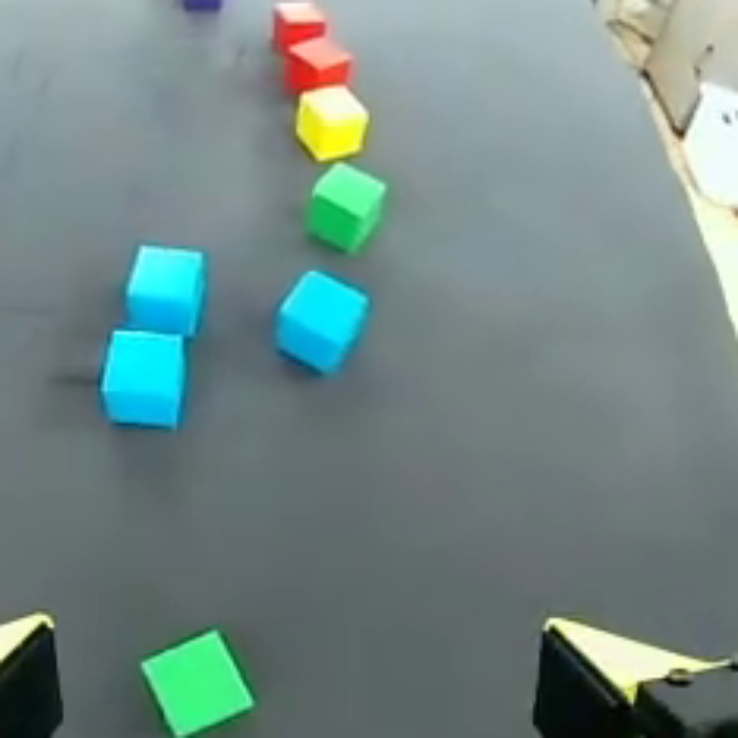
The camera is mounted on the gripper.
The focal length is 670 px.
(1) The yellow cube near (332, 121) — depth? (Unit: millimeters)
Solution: 365 mm
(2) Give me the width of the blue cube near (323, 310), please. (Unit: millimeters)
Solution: 37 mm
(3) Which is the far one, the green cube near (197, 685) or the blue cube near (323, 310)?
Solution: The blue cube
